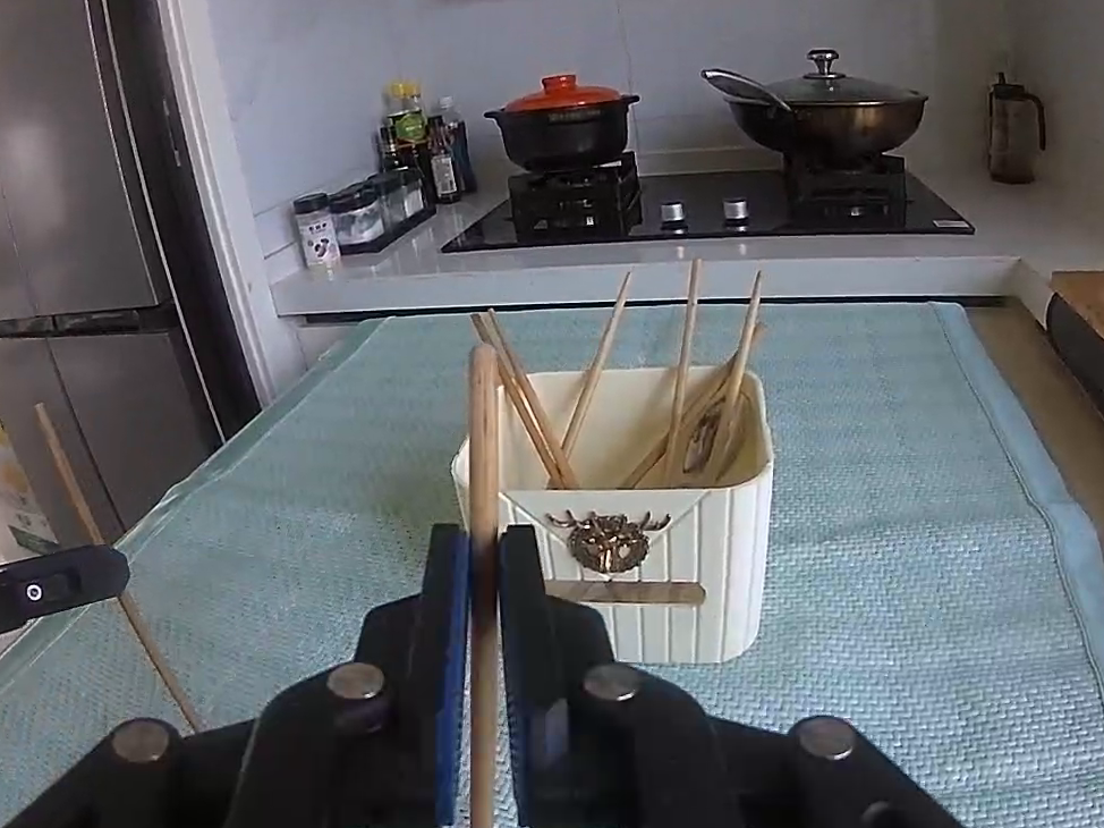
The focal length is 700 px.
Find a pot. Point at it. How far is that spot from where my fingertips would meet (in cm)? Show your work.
Where the fingertips would meet: pixel (484, 551), depth ≈ 12.9 cm
Pot: pixel (568, 124), depth ≈ 102.3 cm
Ahead = object depth - fingertip depth = 102.3 - 12.9 = 89.4 cm
Right of the fingertips ≈ 13.7 cm
Down from the fingertips ≈ -39.6 cm
Straight-line distance = √(ahead² + right² + down²) = √(89.4² + 13.7² + (-39.6)²) = 98.7 cm
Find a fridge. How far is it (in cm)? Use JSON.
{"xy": [39, 210], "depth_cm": 109.9}
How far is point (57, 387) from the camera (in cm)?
130.1
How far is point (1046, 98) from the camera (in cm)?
82.2
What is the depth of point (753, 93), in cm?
77.2
